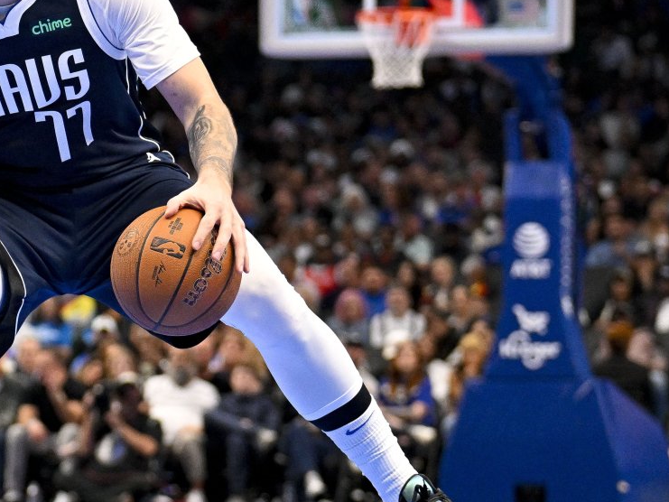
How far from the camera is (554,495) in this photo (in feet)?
39.7

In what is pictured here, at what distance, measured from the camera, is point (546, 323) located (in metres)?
12.3

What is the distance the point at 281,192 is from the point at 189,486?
567 centimetres

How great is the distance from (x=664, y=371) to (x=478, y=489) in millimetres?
3047

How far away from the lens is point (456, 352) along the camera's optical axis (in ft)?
46.9

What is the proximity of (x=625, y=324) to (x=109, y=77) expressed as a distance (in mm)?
9400

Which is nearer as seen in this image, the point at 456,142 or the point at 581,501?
the point at 581,501

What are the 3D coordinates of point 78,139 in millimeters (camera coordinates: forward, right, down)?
(5309, -719, -314)

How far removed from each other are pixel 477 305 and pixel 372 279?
143 centimetres

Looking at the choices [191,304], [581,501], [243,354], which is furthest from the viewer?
[243,354]

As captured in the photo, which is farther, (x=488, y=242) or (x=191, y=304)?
(x=488, y=242)

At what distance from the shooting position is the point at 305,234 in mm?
17772

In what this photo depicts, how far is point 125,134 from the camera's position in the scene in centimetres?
542

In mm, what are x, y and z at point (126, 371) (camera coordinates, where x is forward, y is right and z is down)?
(14090, -1545, 900)

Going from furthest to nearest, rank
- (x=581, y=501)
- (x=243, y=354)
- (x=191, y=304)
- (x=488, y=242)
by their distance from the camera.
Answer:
(x=488, y=242), (x=243, y=354), (x=581, y=501), (x=191, y=304)

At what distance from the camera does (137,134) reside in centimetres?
549

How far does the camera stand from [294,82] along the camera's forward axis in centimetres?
2494

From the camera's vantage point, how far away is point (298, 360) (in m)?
5.35

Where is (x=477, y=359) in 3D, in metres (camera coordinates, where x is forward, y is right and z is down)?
(13.79, 1.02, 0.78)

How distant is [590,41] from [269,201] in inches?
257

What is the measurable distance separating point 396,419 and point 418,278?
3.14 meters

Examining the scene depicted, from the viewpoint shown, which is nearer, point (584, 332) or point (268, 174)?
point (584, 332)

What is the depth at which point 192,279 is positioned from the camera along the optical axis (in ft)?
15.8
